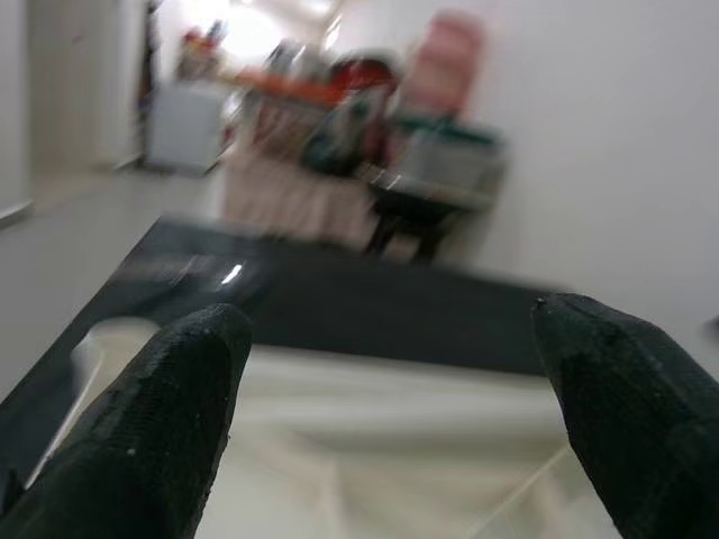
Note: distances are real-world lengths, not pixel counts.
**how far apart point (x=162, y=462) and point (x=658, y=91)**
105.1 centimetres

**Work out which of point (x=684, y=259) and point (x=648, y=359) is closer to the camera.**
point (x=648, y=359)

**In this picture, how far from the camera is point (x=197, y=336)?**
7.9 centimetres

**How far from the camera would you say point (x=162, y=462) is?**
6.2 centimetres

**Determine whether point (x=174, y=413) or point (x=658, y=91) is closer to the camera.**
point (x=174, y=413)

**Depth of point (x=170, y=412) from the viewer?**
6.6 centimetres

**How far do you reckon point (x=170, y=412) is from point (x=684, y=259)?**
92.5 centimetres

